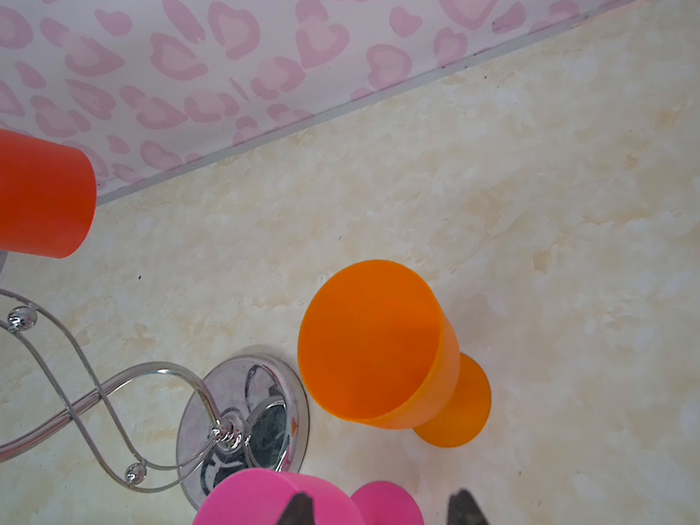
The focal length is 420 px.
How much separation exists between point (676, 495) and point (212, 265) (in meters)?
0.501

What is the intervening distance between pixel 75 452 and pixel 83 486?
4.5 cm

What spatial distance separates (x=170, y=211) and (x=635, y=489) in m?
0.614

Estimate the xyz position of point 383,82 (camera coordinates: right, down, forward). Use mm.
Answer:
(45, -218, 554)

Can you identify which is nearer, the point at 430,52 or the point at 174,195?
the point at 430,52

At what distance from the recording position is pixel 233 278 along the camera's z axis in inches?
20.58

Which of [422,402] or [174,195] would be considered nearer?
[422,402]

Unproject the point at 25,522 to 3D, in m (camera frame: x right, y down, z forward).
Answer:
(-0.380, 0.287, 0.514)

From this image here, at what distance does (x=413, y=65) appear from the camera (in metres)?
0.534

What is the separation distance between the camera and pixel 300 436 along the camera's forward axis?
1.279 ft

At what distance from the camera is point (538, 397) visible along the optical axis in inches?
12.64

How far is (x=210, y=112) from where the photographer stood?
23.92 inches

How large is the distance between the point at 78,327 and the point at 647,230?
695 millimetres

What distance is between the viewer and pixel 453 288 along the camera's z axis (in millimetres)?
389

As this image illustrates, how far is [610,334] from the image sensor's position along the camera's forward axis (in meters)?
0.316

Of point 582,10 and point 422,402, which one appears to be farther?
point 582,10

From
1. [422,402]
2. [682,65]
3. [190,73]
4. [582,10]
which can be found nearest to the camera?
[422,402]

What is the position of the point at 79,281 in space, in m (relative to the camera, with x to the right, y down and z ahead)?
(-0.404, 0.028, 0.664)

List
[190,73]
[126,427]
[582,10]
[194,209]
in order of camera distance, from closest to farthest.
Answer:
1. [582,10]
2. [126,427]
3. [190,73]
4. [194,209]

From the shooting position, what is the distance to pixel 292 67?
1.784 feet

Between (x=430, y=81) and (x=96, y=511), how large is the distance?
0.590m

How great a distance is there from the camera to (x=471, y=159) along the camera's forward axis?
17.19 inches

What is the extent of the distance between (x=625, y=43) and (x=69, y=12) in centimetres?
59.0
